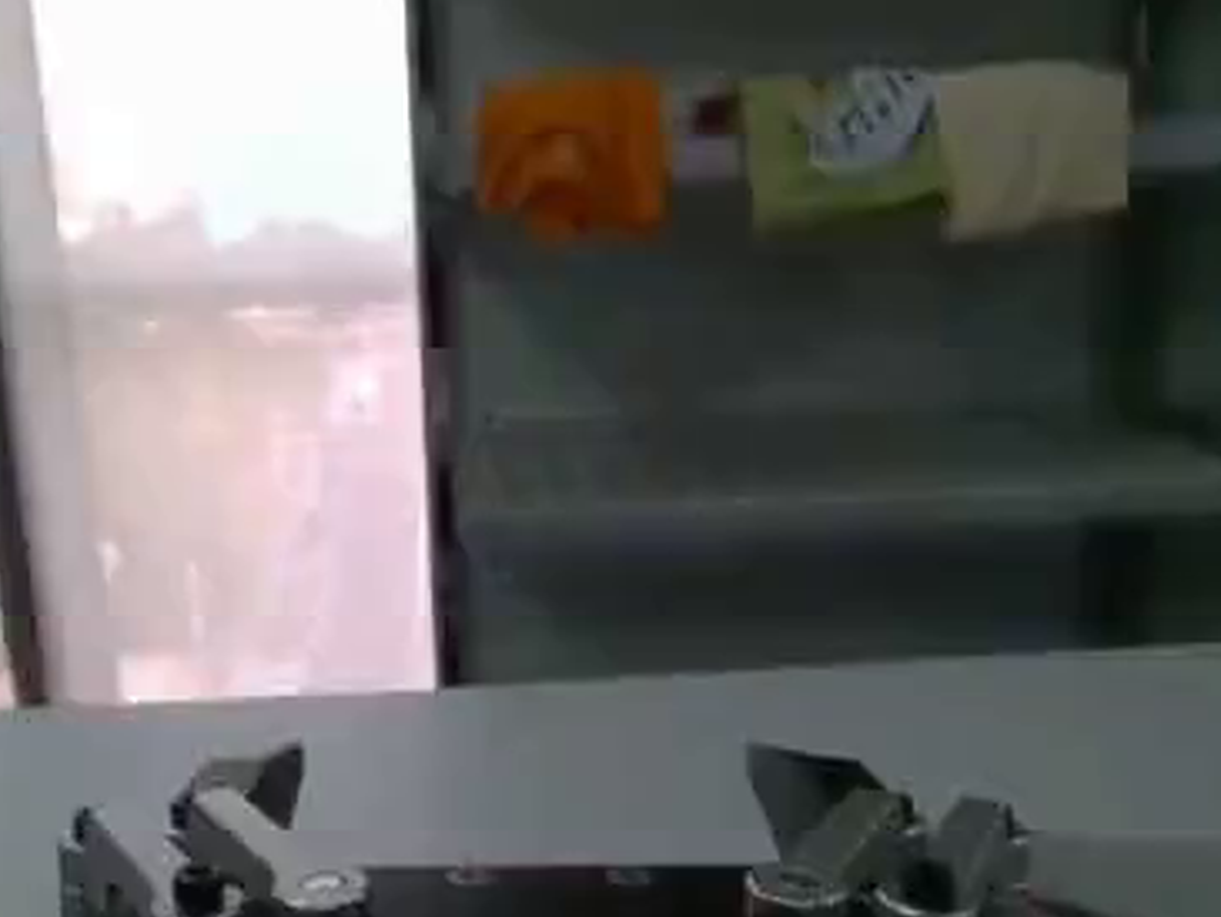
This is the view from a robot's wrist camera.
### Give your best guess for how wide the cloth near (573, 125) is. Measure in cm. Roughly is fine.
18cm, roughly.

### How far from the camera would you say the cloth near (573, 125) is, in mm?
It's about 1040mm away.

